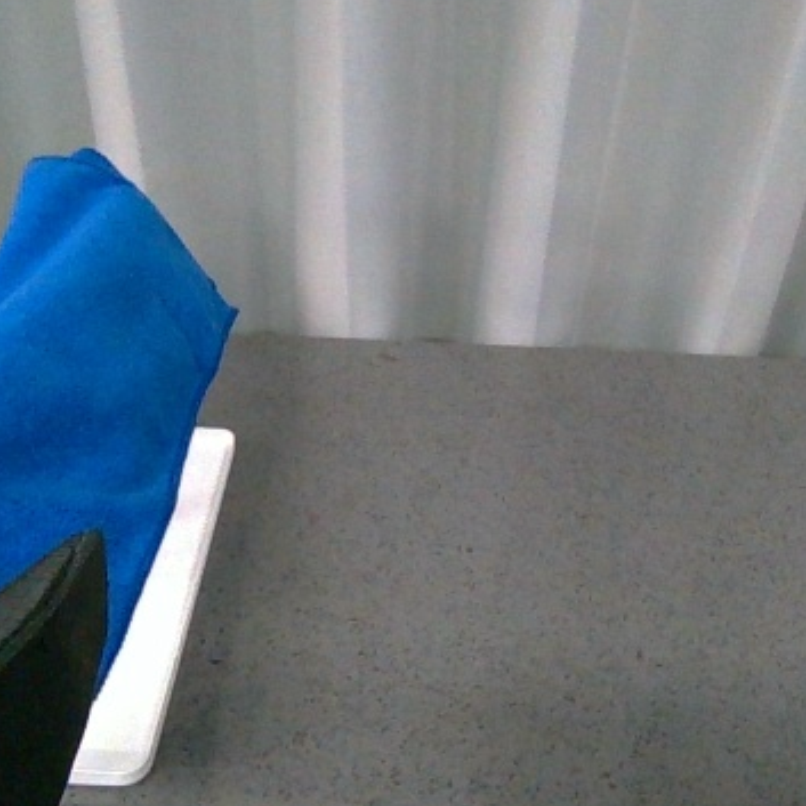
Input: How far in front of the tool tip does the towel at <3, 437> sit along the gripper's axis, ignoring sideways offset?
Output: 18.5 cm
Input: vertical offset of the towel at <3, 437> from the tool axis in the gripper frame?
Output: 10.6 cm down
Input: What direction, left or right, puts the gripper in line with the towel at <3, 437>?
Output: left
